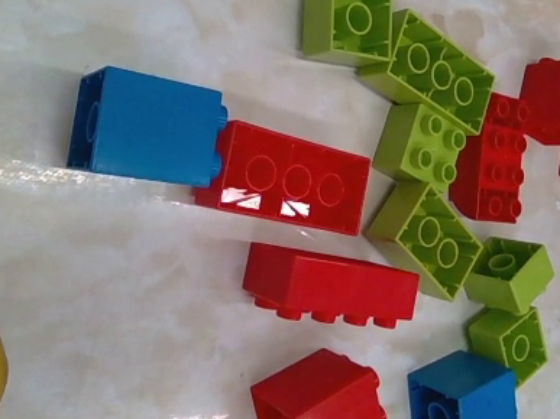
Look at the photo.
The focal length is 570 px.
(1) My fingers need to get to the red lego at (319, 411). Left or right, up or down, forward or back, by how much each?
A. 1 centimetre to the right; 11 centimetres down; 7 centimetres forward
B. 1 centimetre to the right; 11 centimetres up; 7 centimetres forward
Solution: A.
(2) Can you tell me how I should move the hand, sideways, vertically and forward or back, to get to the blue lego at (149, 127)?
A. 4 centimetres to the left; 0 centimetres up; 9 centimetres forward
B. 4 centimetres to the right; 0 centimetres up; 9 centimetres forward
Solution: A.
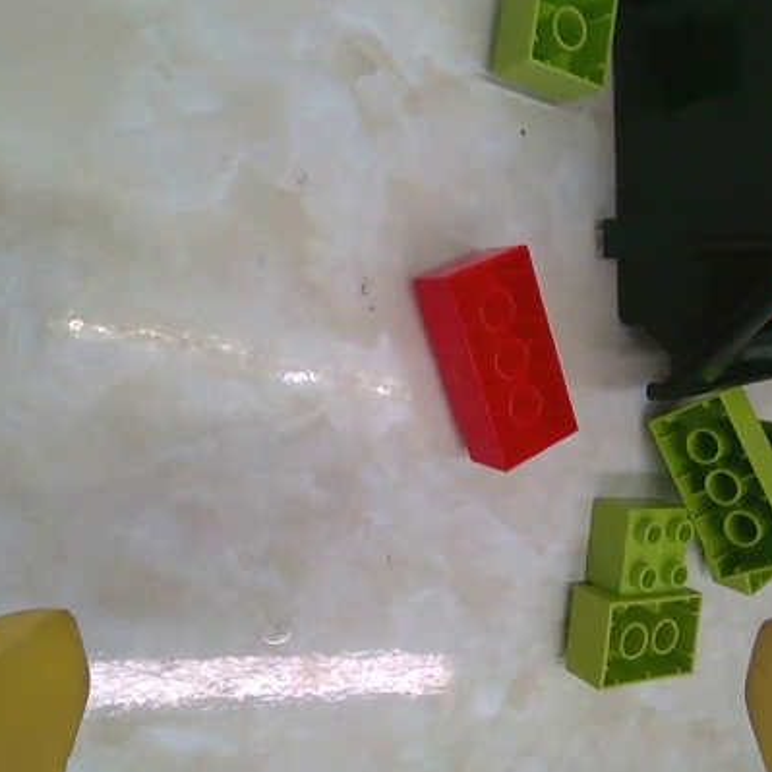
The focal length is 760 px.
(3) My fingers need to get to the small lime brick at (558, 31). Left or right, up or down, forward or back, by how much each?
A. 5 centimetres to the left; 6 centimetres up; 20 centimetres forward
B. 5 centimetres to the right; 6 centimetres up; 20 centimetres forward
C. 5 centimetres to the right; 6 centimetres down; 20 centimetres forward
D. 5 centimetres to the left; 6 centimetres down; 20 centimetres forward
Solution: B.
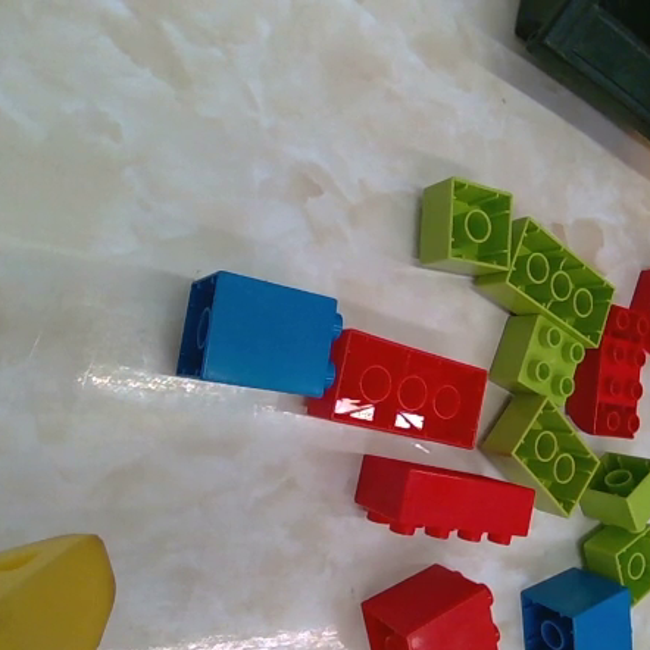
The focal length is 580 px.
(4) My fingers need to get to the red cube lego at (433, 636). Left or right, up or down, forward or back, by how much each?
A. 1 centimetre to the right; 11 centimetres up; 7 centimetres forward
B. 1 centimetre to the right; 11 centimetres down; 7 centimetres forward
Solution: B.
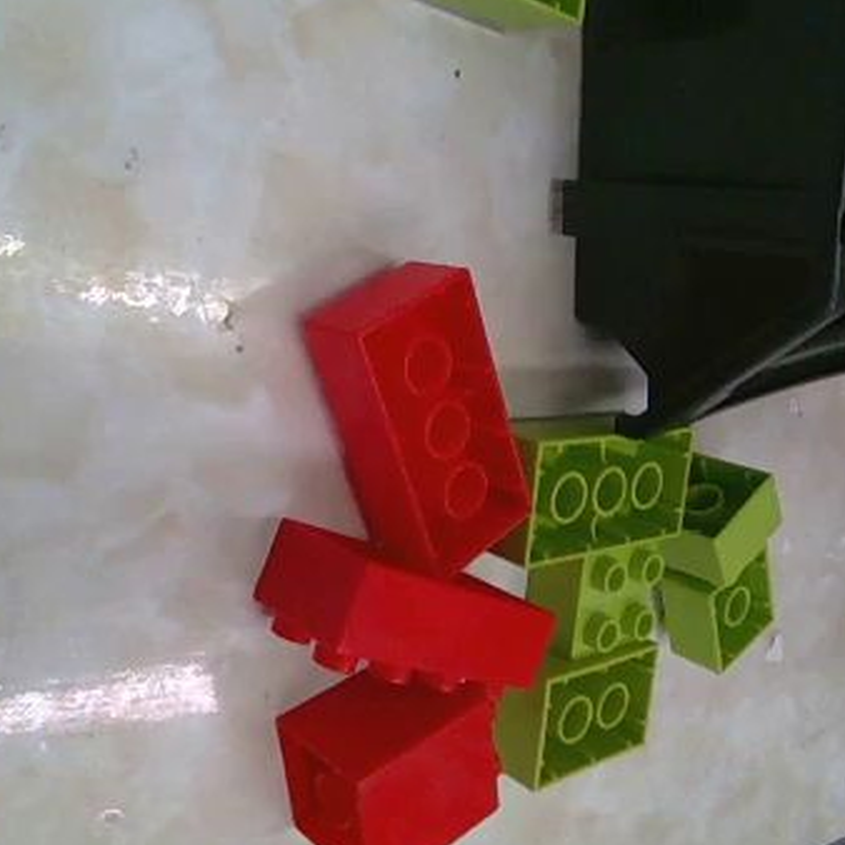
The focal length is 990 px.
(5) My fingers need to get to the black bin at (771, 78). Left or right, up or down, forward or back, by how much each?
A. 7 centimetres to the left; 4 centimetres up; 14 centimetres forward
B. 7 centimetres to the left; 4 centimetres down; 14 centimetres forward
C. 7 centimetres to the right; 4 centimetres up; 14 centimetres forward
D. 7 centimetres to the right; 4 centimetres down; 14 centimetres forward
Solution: C.
